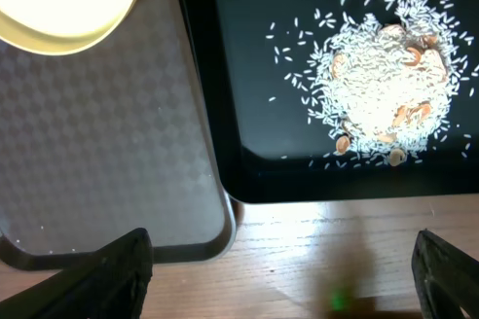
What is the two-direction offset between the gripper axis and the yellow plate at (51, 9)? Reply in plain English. Correction is 19.6 cm left and 6.4 cm up.
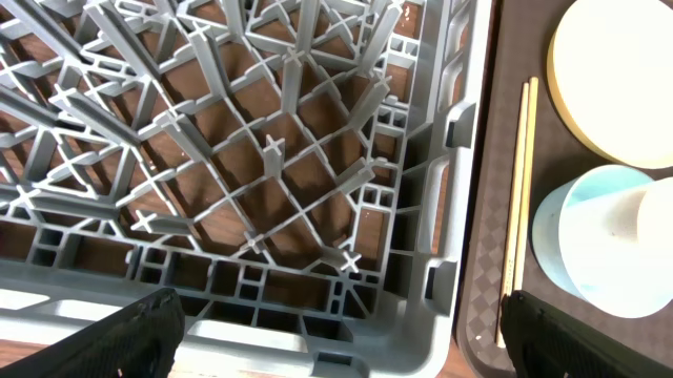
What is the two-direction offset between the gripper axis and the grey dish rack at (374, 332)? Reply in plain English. Correction is 2.5 cm right and 11.3 cm down.
